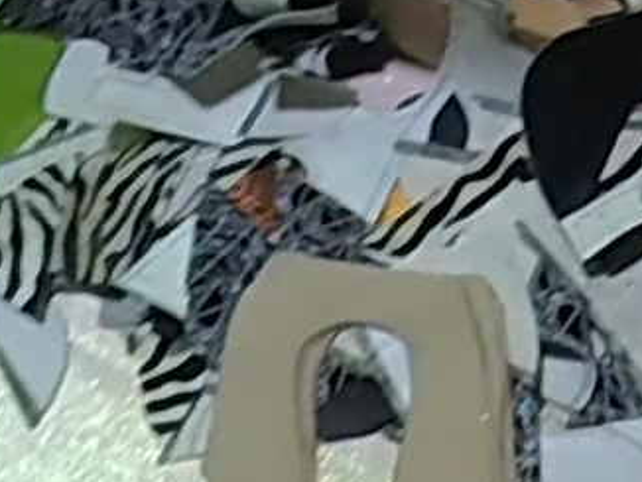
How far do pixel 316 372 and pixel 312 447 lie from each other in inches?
1.50

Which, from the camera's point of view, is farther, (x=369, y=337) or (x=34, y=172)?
(x=34, y=172)

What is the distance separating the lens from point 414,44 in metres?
0.808

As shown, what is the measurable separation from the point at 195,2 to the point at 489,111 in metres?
0.195

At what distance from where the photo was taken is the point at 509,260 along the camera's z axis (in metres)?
0.684

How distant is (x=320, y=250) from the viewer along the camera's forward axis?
0.720 m

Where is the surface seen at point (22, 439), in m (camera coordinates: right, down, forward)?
(-0.159, 0.106, 0.718)

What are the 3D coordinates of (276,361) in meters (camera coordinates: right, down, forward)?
(-0.023, 0.063, 0.694)

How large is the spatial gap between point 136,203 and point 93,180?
4.2 centimetres

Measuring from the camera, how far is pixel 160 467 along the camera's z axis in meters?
0.690

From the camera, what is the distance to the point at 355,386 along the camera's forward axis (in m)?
0.690

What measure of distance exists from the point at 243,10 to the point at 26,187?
0.168 metres

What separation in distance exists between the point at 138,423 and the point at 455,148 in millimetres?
233

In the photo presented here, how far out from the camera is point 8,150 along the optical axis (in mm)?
827

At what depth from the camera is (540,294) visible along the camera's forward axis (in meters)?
0.668

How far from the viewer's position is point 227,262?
0.711m

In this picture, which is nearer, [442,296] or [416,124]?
[442,296]

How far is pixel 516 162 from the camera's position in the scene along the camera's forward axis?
0.708 m

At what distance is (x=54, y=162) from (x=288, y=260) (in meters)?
0.181

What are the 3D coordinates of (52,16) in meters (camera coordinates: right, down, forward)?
(-0.162, -0.136, 0.805)
